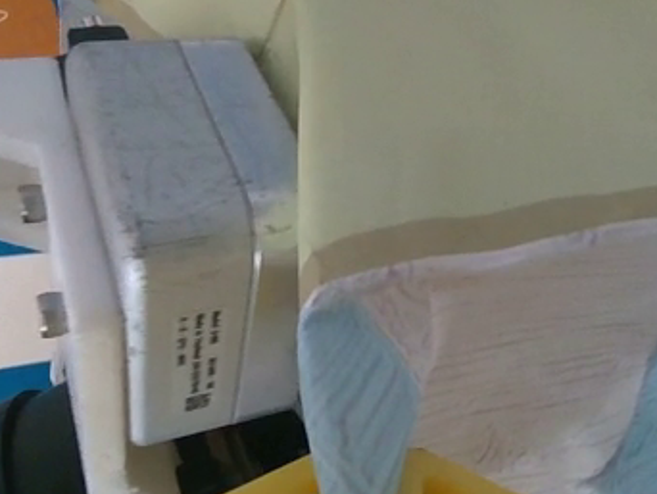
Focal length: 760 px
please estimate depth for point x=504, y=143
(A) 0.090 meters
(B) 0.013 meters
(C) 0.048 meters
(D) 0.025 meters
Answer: (A)
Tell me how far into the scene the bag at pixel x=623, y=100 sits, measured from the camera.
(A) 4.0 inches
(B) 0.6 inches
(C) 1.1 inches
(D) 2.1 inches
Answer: (A)
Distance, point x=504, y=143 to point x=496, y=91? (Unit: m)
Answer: 0.011 meters
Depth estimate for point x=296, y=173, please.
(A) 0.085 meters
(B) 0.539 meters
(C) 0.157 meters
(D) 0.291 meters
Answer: (A)
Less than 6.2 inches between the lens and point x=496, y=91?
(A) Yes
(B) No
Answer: (A)
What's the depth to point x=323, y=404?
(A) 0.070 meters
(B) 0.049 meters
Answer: (A)
